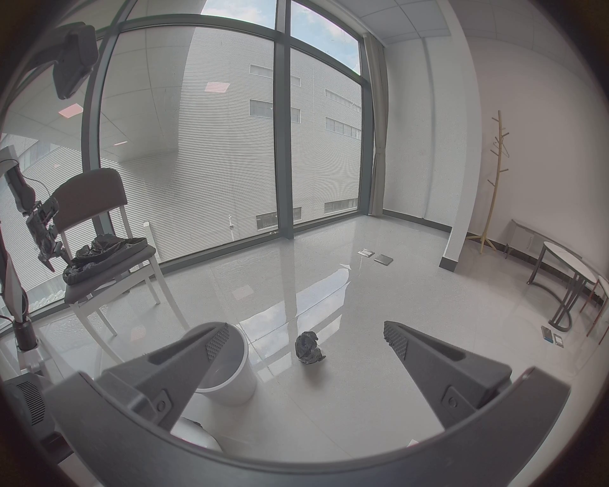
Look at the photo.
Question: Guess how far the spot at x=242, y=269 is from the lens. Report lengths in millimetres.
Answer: 1143mm

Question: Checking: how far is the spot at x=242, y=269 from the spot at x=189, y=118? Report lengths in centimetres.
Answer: 120.3cm

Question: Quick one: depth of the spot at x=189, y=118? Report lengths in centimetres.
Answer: 85.8cm

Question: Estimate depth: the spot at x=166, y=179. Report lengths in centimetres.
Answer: 91.4cm

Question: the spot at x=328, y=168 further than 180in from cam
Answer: no

